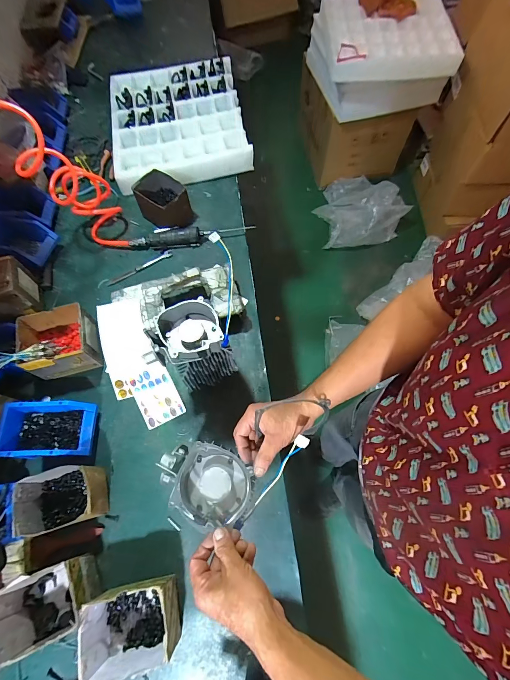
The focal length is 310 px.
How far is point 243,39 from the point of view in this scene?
7.134 feet

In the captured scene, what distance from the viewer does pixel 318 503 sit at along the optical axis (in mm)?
1233

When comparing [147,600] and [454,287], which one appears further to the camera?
[147,600]

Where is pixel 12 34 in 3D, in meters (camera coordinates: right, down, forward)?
(-0.810, -1.005, 1.073)

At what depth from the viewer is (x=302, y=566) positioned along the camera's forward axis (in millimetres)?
1187

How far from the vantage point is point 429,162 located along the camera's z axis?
1.994m

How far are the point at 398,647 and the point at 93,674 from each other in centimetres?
109.6

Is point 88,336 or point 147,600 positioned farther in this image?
point 88,336

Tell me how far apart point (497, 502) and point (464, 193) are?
1.711 m

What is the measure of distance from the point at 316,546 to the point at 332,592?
0.161 meters

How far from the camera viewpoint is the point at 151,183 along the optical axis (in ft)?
2.965

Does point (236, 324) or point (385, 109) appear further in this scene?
point (385, 109)

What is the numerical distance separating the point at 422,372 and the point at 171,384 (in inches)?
21.87

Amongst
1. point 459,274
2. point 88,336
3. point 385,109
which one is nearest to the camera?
point 459,274

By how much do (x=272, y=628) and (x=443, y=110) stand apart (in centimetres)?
240.8

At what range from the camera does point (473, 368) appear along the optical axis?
23.1 centimetres

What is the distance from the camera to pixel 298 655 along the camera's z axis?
0.290 metres

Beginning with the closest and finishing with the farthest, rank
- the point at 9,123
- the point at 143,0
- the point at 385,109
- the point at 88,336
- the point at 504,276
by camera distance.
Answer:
the point at 504,276 < the point at 88,336 < the point at 9,123 < the point at 143,0 < the point at 385,109

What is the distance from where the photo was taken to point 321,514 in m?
1.210

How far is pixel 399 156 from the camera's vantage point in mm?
2024

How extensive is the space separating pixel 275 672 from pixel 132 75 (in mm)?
1503

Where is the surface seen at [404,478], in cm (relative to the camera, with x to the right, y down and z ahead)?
(14.8, 14.0, 30.6)

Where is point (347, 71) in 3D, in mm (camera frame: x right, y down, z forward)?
(376, -1100, 1392)
